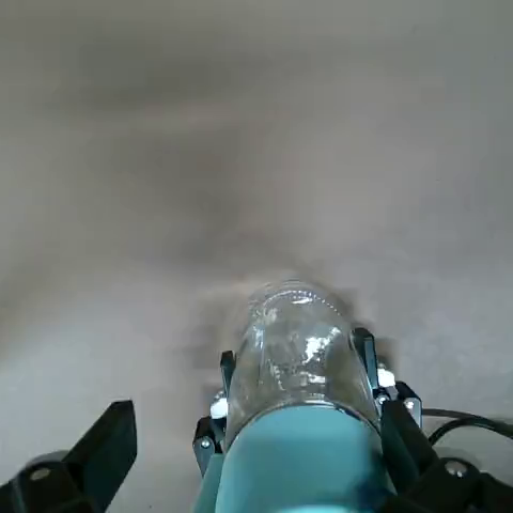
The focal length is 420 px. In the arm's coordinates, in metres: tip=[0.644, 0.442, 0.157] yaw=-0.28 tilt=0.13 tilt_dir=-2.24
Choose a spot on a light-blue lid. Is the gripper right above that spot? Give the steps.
Light-blue lid: at (298, 461)
Going straight down, the gripper lands at: (279, 299)
Gap right in the picture: about 0.015 m
Gap up in the picture: about -0.008 m
Picture right, in the arm's axes = (cos(yaw), sin(yaw)) = (cos(-0.28), sin(-0.28)) = (0.961, -0.276)
Picture up, in the arm's axes = (-sin(yaw), cos(yaw)) = (0.276, 0.961)
Move = gap right * picture right + gap up * picture up = 0.015 * (0.961, -0.276) + (-0.008) * (0.276, 0.961) = (0.012, -0.012) m
New position = tip + move = (0.644, 0.442) + (0.012, -0.012) = (0.656, 0.430) m
Length of the move = sqrt(0.012^2 + (-0.012)^2) = 0.017 m
Lined up (within 0.02 m)? 0.017 < 0.02, so yes
